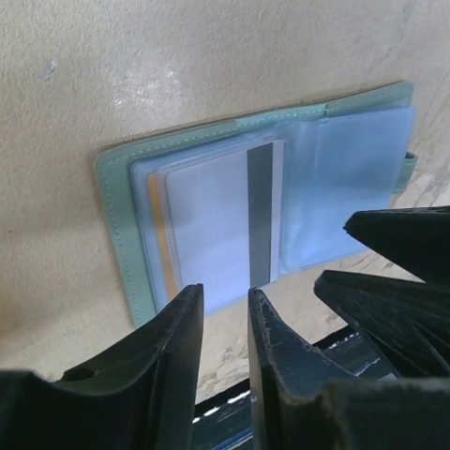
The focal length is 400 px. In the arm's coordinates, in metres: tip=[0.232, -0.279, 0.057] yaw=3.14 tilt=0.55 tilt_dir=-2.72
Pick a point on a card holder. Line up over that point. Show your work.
Card holder: at (346, 163)
Going straight down, the gripper lands at: (182, 237)
Error right in the picture ≈ 0.085 m
Error up in the picture ≈ 0.018 m
Picture right, in the arm's axes = (cos(yaw), sin(yaw)) = (cos(3.14), sin(3.14)) = (-1.000, 0.002)
Picture up, in the arm's axes = (-sin(yaw), cos(yaw)) = (-0.002, -1.000)
Move = error right × picture right + error up × picture up = 0.085 × (-1.000, 0.002) + 0.018 × (-0.002, -1.000) = (-0.085, -0.018) m
Target = tip + move = (0.232, -0.279) + (-0.085, -0.018) = (0.147, -0.297) m
Length of the move = √((-0.085)² + (-0.018)²) = 0.087 m
Lined up to begin with (within 0.02 m)? 0.087 ≥ 0.02, so no
